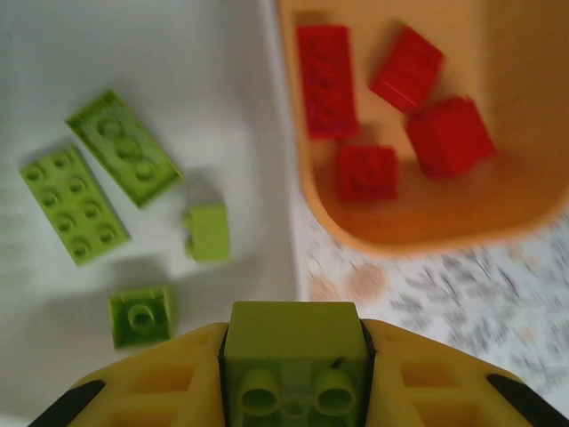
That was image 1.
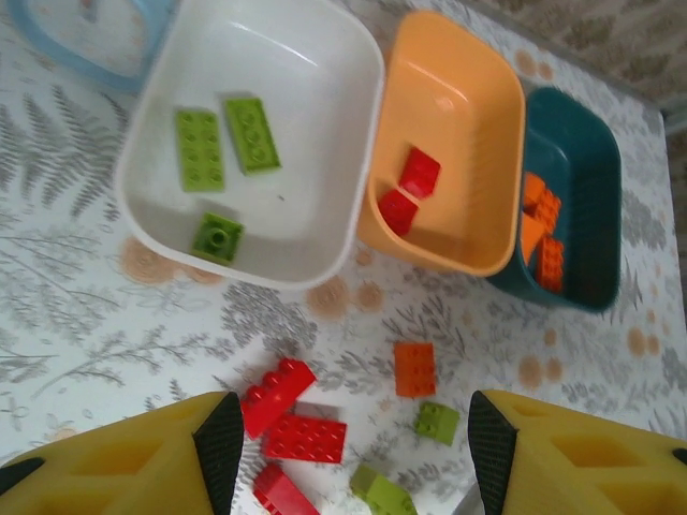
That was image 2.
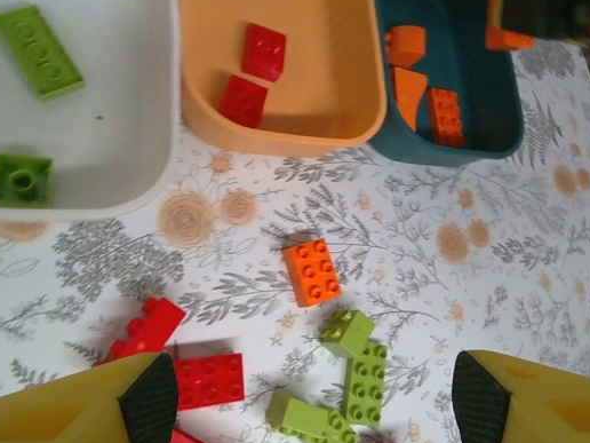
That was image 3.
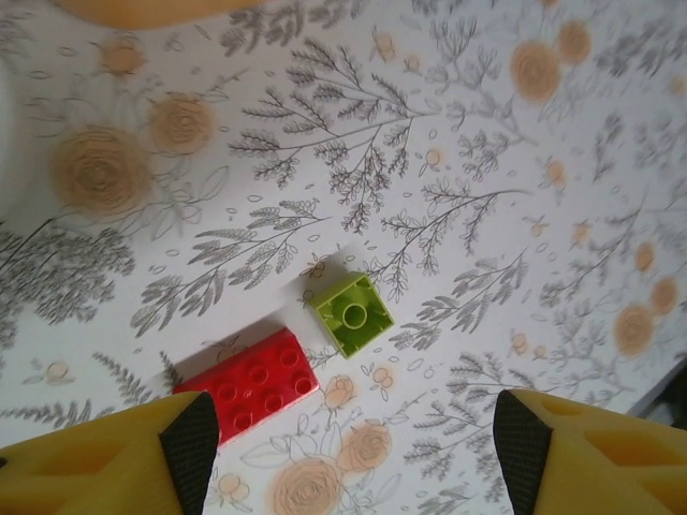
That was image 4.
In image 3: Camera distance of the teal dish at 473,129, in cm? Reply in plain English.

From the lens, the teal dish at 473,129 is about 47 cm away.

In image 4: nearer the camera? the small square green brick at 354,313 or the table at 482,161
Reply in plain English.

Of the table at 482,161 and the small square green brick at 354,313, the one nearer the lens is the small square green brick.

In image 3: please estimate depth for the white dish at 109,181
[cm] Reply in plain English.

The z-distance from the camera to the white dish at 109,181 is 31 cm.

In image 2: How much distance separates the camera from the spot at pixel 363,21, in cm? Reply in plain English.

From the lens, the spot at pixel 363,21 is about 44 cm away.

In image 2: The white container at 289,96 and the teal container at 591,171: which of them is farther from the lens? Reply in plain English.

Of the two, the white container at 289,96 and the teal container at 591,171, the farther is the teal container.

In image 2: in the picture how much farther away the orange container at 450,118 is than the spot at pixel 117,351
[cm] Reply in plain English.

The difference in camera distance, the orange container at 450,118 minus the spot at pixel 117,351, is 18 cm.

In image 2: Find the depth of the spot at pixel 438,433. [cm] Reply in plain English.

The estimated depth of the spot at pixel 438,433 from the camera is 36 cm.

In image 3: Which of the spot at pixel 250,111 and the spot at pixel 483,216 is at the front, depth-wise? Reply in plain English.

Comparing the spot at pixel 250,111 with the spot at pixel 483,216, the nearer to the camera is the spot at pixel 250,111.

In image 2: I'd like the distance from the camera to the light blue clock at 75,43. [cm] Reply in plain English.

The light blue clock at 75,43 appears at a camera distance of 29 cm.

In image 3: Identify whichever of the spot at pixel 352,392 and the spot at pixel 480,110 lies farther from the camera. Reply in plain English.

Between the spot at pixel 352,392 and the spot at pixel 480,110, the greater distance from the camera belongs to the spot at pixel 480,110.

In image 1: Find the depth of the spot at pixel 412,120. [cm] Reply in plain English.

The depth of the spot at pixel 412,120 is 23 cm.

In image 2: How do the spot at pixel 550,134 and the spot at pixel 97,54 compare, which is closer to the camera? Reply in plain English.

Between the spot at pixel 550,134 and the spot at pixel 97,54, the one that comes first in depth is the spot at pixel 97,54.

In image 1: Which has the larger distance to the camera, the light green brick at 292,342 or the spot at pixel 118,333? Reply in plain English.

Comparing the spot at pixel 118,333 and the light green brick at 292,342, the more distant object is the spot at pixel 118,333.

